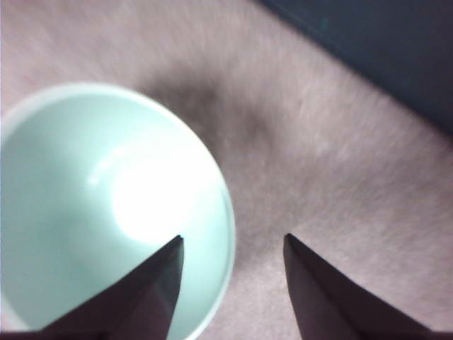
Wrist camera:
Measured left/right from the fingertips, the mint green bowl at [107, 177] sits 7 centimeters left.
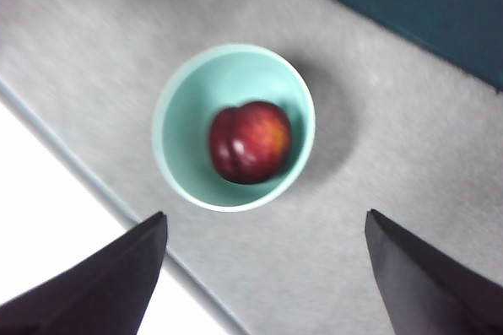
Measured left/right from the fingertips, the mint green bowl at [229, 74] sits 3 centimeters left.
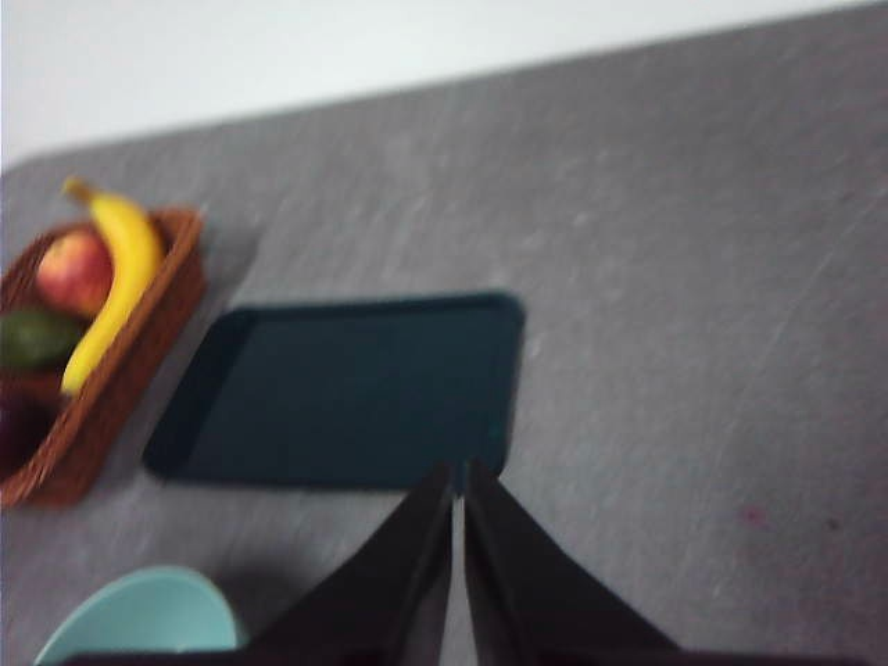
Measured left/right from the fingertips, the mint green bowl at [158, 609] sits 16 centimeters left.
